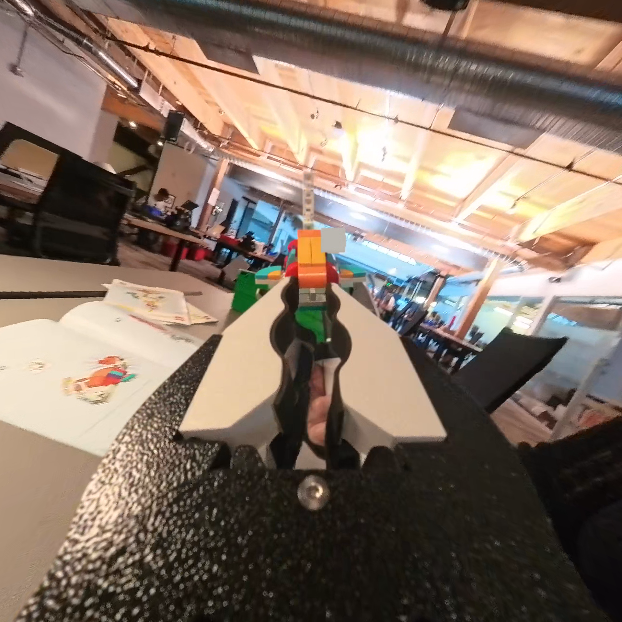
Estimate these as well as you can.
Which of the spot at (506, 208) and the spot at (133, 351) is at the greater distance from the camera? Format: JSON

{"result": "spot at (506, 208)"}

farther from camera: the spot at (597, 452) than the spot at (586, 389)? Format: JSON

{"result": false}

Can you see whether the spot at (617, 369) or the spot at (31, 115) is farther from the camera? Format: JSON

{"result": "spot at (31, 115)"}

